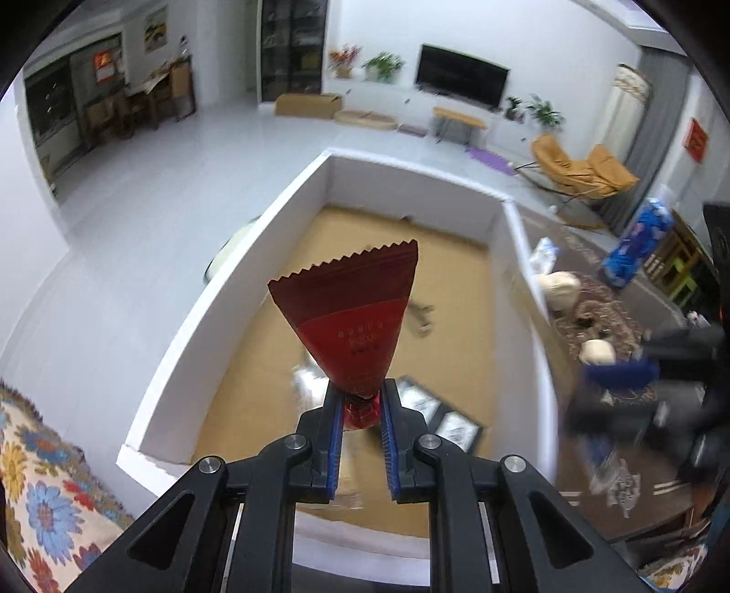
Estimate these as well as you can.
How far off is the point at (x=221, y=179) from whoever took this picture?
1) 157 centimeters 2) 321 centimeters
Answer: 1
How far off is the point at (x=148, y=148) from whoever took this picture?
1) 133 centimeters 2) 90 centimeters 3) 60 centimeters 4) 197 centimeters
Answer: 4
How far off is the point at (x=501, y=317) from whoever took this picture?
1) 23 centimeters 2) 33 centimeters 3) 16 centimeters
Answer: 2
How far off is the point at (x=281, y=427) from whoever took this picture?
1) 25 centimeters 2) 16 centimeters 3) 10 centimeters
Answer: 1
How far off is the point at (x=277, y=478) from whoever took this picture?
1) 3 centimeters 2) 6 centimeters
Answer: 2
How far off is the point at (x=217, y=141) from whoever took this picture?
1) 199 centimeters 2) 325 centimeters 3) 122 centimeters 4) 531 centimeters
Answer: 1
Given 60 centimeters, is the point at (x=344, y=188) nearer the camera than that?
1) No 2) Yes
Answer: 2
